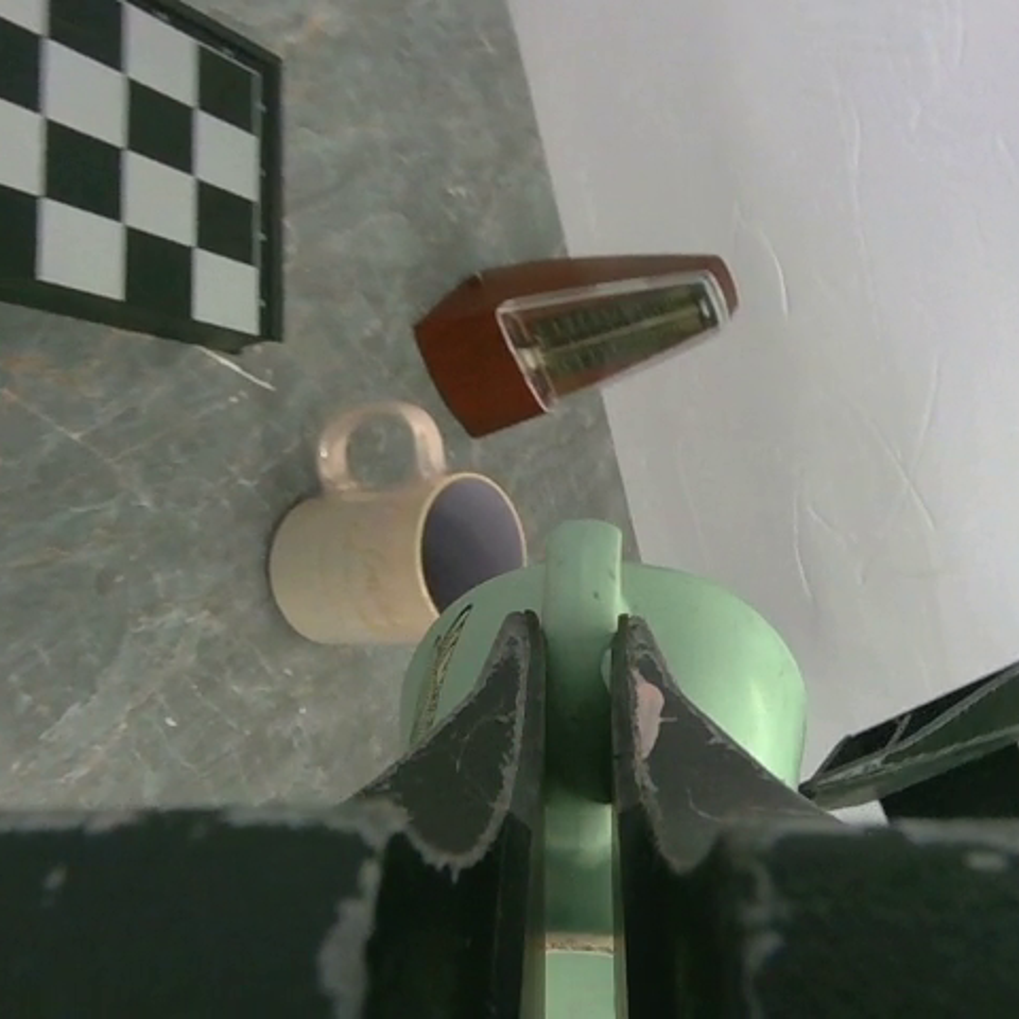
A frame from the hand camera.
The checkered board at [26, 143] is the goal; which way does the brown metronome move relative to the camera: farther or closer?
Closer.
In the image, should the checkered board at [26, 143] move up or down to reach the light green mug?
Down.
Keeping the brown metronome where it is, which way must the light green mug be moved to reach it, right or left?
Left.
Left or right: in which direction does the checkered board at [26, 143] need to move to be horizontally centred, with the camera kept still?
Right.
If the light green mug were slid to the brown metronome, which way would it move in the image, down or up?
Up.
relative to the camera, is the light green mug farther or closer than the checkered board at [26, 143]?
Closer.
